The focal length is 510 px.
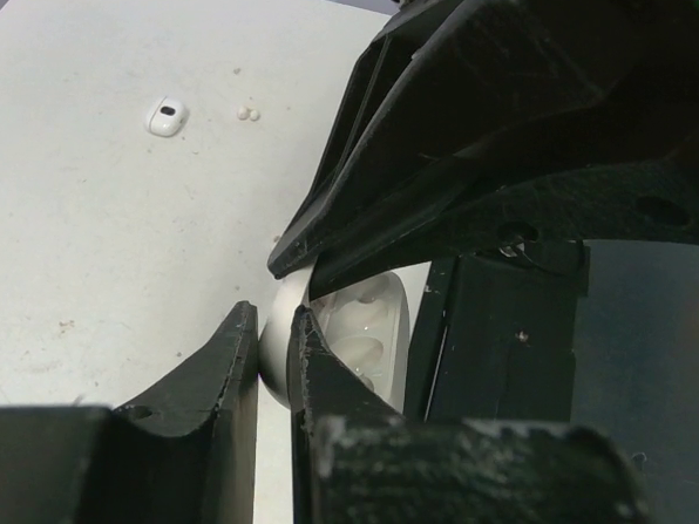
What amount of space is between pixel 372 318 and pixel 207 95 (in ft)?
1.942

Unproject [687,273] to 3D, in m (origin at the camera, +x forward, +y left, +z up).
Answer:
(0.617, -0.383, -0.013)

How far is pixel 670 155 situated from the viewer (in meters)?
0.081

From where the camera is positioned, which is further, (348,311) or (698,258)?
(698,258)

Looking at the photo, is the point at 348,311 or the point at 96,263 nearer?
the point at 348,311

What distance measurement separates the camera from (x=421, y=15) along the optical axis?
11.9cm

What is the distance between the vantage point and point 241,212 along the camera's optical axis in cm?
58.9

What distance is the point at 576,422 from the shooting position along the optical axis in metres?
0.525

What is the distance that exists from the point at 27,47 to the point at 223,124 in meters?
0.322

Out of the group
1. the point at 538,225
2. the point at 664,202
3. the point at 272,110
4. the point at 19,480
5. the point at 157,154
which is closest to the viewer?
the point at 19,480

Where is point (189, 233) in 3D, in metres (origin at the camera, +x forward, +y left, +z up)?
(0.570, 0.185, 0.033)

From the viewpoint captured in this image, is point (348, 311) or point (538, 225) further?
point (348, 311)

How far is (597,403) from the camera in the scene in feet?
1.758

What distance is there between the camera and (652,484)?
0.509 m

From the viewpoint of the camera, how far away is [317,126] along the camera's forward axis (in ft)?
2.151

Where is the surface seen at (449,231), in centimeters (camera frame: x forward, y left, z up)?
(12.6, -2.4, 0.7)

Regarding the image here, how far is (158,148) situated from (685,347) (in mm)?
642

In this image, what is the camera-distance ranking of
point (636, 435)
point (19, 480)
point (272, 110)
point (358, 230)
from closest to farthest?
point (19, 480)
point (358, 230)
point (636, 435)
point (272, 110)

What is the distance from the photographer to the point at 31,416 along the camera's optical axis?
3.2 centimetres

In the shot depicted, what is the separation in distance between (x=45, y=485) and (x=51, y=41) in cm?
83.6

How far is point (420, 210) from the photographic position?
12.9cm

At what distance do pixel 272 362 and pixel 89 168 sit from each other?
57.0 cm

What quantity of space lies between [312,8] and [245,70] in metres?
0.158
